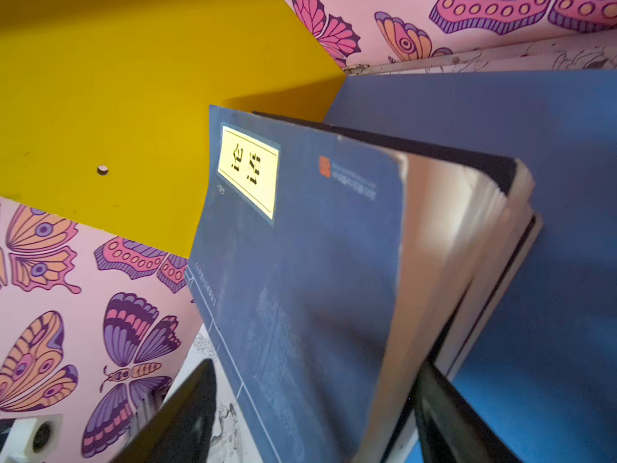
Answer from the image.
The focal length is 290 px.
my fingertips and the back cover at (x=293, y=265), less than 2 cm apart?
No.
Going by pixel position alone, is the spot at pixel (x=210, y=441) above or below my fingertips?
Below.
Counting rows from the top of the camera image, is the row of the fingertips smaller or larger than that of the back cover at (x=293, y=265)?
Larger.
